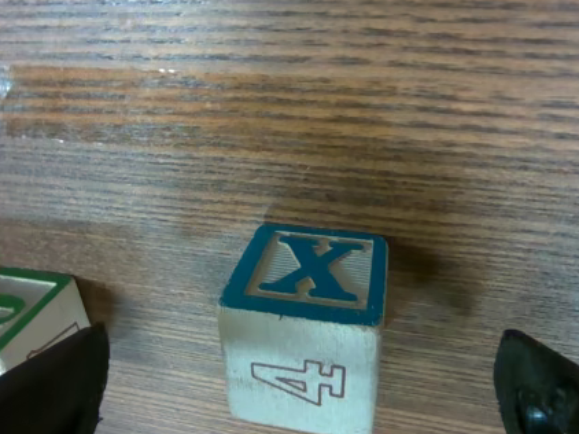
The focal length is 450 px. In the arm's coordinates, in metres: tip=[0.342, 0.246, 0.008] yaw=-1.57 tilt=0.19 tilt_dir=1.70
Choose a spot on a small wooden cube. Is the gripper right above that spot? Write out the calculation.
Small wooden cube: pixel (301, 312)
Spot straight below the gripper: (300, 350)
Offset right in the picture ≈ 0.002 m
Offset up in the picture ≈ 0.019 m
Picture right, in the arm's axes = (cos(yaw), sin(yaw)) = (cos(-1.57), sin(-1.57)) = (0.001, -1.000)
Picture up, in the arm's axes = (-sin(yaw), cos(yaw)) = (1.000, 0.001)
Move = offset right × picture right + offset up × picture up = 0.002 × (0.001, -1.000) + 0.019 × (1.000, 0.001) = (0.019, -0.002) m
Target = tip + move = (0.342, 0.246) + (0.019, -0.002) = (0.361, 0.244) m
Length of the move = √(0.019² + (-0.002)²) = 0.019 m
Lined up (within 0.02 m)? 0.019 < 0.02, so yes
